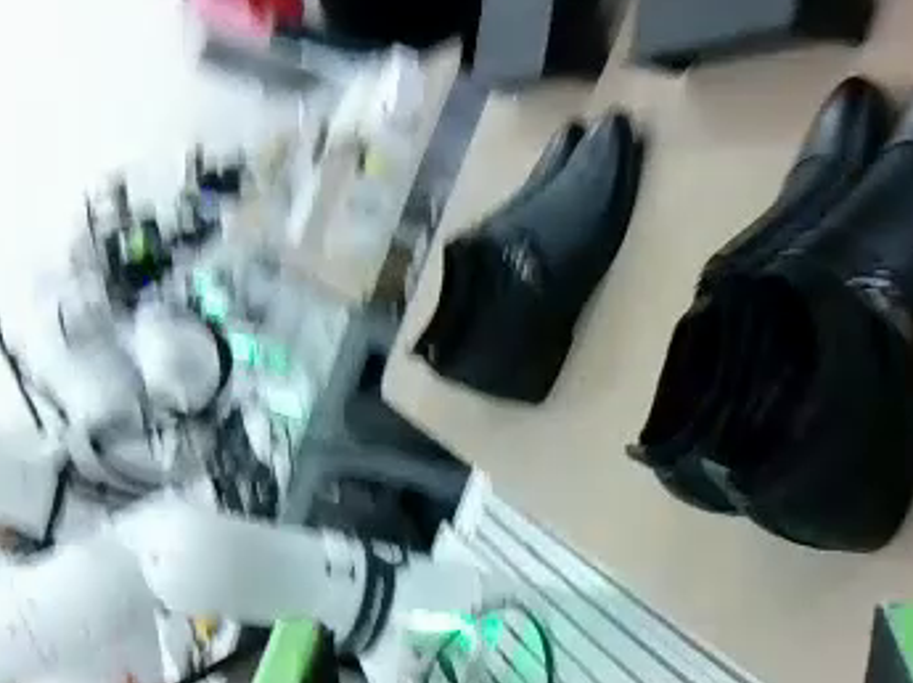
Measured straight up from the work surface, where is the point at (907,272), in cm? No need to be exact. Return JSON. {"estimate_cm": 6}
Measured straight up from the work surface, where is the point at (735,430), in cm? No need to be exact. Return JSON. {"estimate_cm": 9}
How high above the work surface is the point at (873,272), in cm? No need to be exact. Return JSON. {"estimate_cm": 7}
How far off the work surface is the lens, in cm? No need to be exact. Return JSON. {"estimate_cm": 37}
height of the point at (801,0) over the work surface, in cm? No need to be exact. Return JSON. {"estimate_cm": 6}
